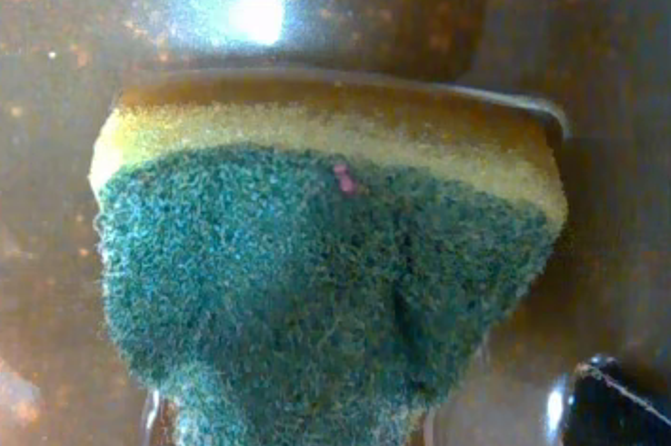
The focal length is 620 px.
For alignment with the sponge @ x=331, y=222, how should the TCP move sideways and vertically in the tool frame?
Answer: 0.3 inches to the right, then 1.3 inches up
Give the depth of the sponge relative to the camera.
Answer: 2.9 inches
